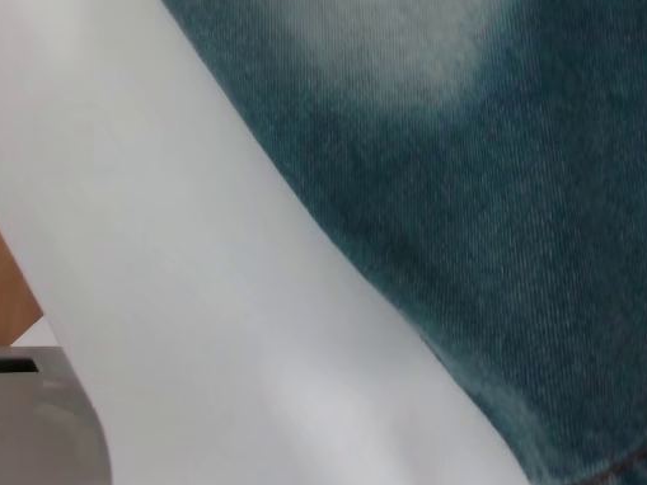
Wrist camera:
Question: how far away is the spot at pixel x=487, y=324 from the camera in this shot
A rough figure will do. Say it as you would aloud.
Answer: Twenty centimetres.

Question: What depth does the camera see the spot at pixel x=301, y=472 at? A rough figure will do. Say it as you would aloud.
Answer: Twenty-three centimetres.

Question: Between the spot at pixel x=27, y=111 and the spot at pixel x=487, y=324, how far is it? A rough figure will do. Say it as you would aloud.
Answer: Eighteen centimetres.

Question: From this vantage point, how far off is the spot at pixel x=578, y=389? A rough figure will do. Say it as you would aloud.
Answer: Nineteen centimetres.

Question: Going by depth from the camera, is the spot at pixel x=104, y=78 the nearer one relative to the spot at pixel x=581, y=398?
Answer: No.

